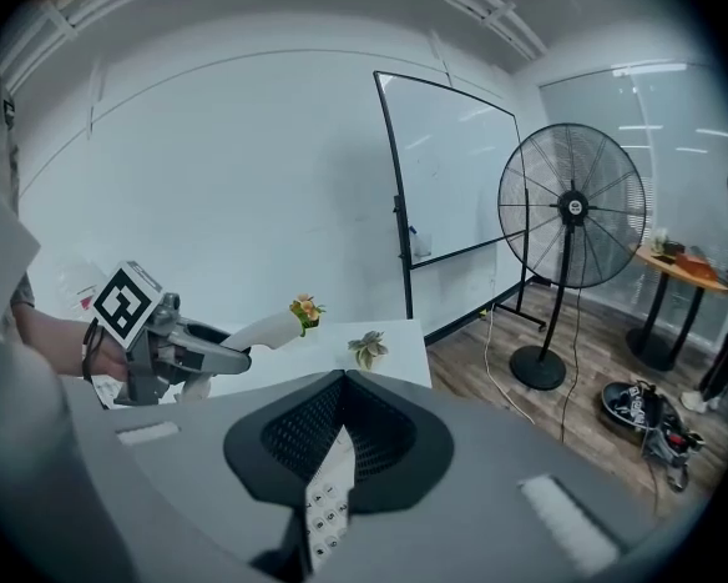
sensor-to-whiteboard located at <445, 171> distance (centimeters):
75.1
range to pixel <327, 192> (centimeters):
86.8
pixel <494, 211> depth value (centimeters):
95.1
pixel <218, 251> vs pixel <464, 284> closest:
pixel <218, 251>
